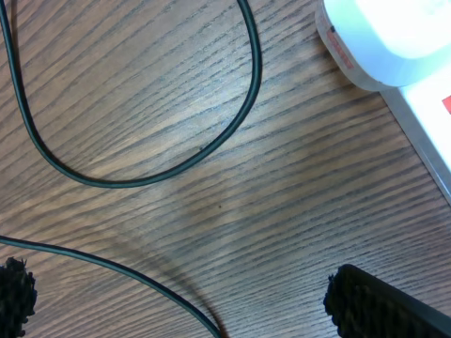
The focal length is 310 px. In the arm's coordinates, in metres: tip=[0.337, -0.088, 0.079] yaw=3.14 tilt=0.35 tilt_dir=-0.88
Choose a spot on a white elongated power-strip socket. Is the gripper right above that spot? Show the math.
White elongated power-strip socket: at (444, 131)
Where the gripper would land: (222, 203)
Offset right in the image ≈ 0.095 m
Offset up in the image ≈ 0.044 m
Image right, in the arm's axes = (cos(yaw), sin(yaw)) = (cos(3.14), sin(3.14)) = (-1.000, 0.002)
Image up, in the arm's axes = (-sin(yaw), cos(yaw)) = (-0.002, -1.000)
Move = offset right * image right + offset up * image up = 0.095 * (-1.000, 0.002) + 0.044 * (-0.002, -1.000) = (-0.095, -0.044) m
New position = tip + move = (0.337, -0.088) + (-0.095, -0.044) = (0.242, -0.132) m
Length of the move = sqrt((-0.095)^2 + (-0.044)^2) = 0.105 m
Lined up (within 0.02 m)? 0.105 >= 0.02, so no
